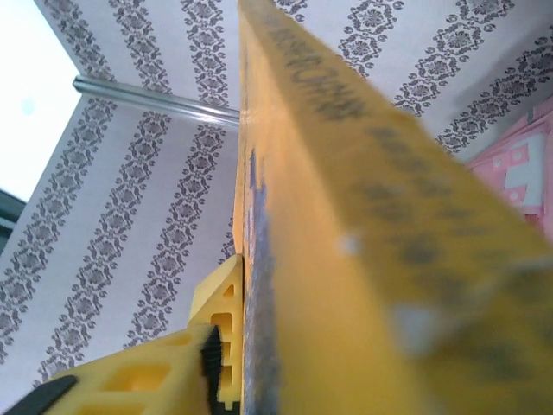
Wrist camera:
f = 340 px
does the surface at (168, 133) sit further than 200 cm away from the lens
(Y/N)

N.

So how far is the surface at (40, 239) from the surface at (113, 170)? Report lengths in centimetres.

20.5

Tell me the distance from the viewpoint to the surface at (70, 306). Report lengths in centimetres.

66.7

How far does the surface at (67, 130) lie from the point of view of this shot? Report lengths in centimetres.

77.8

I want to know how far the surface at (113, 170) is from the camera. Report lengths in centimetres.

75.9

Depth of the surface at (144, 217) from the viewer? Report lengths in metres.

0.735

